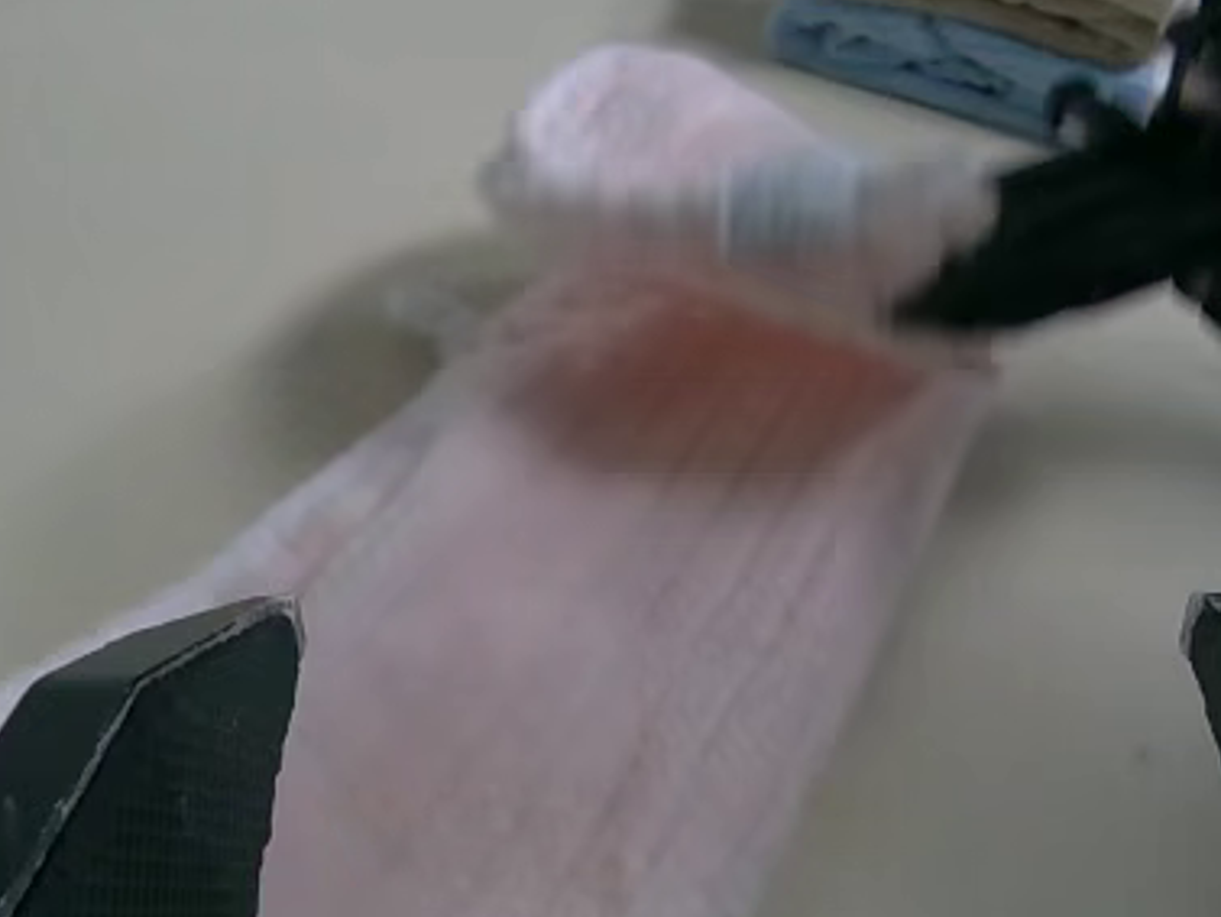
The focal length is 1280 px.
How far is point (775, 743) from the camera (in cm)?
23.2
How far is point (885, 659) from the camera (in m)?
0.255
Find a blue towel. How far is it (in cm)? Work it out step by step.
Position in the image: (940, 63)
Edge pixels: (956, 115), (974, 26)
Apparent size = √((974 - 956)² + (115 - 26)²) = 91 px
True size ≈ 3.5 cm
Distance from the camera = focal length × true size / apparent size = 1280 × 3.5 / 91 = 49.2 cm
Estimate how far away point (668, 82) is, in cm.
30.2
